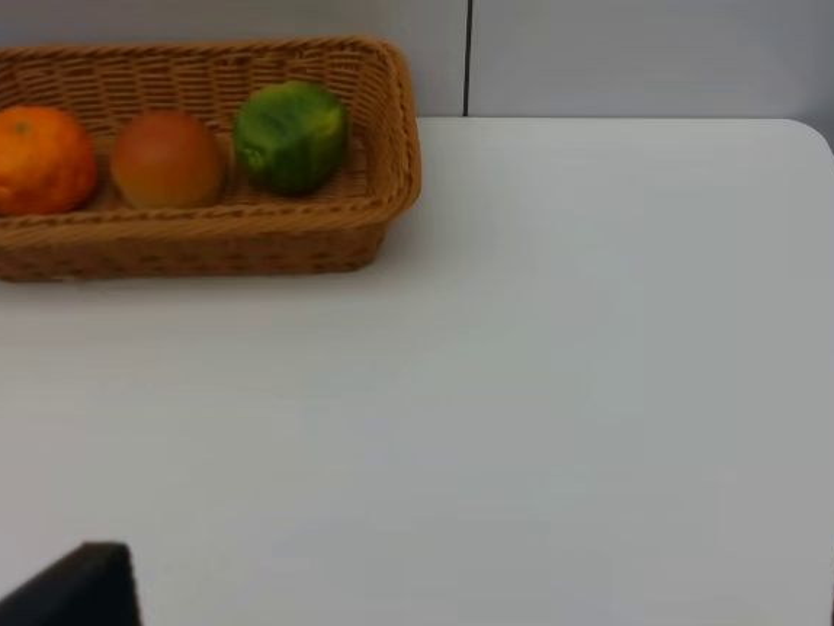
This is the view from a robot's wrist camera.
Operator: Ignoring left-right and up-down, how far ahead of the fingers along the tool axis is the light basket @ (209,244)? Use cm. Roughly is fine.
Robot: 38 cm in the pointing direction.
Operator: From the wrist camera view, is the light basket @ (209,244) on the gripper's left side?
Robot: Yes.
